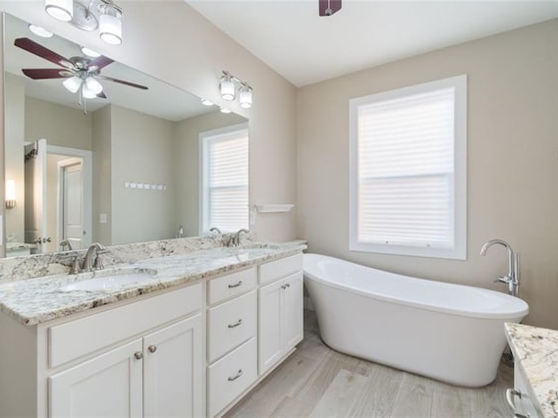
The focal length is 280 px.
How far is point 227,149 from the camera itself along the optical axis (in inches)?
97.6

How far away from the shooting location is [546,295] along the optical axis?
2.32 metres

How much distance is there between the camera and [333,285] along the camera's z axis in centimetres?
239

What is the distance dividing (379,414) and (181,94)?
2.46 metres

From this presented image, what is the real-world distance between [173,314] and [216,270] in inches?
12.1

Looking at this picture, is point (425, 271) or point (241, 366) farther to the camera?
point (425, 271)

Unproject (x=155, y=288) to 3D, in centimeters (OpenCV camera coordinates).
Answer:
(-52, 34, 117)

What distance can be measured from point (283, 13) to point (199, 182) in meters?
1.46

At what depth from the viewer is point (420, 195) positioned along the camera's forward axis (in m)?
2.81

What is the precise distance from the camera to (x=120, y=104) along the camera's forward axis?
66.2 inches

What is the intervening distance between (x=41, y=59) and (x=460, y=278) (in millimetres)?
3355

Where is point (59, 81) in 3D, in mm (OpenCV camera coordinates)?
(-1111, -643, 1386)

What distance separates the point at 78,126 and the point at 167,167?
23.3 inches

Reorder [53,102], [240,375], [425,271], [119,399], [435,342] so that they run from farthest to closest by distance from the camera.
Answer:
[425,271] > [435,342] > [240,375] > [53,102] > [119,399]

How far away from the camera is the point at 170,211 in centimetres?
198

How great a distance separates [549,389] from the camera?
0.60 metres

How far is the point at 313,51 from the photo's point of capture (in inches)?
106

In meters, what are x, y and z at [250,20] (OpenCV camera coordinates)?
(-0.24, -1.51, 2.25)

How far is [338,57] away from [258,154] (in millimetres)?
1237

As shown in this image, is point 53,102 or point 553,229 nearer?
point 53,102

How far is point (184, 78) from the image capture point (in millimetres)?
2031

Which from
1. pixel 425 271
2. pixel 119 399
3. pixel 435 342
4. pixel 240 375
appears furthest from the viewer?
pixel 425 271

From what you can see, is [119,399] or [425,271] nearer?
[119,399]
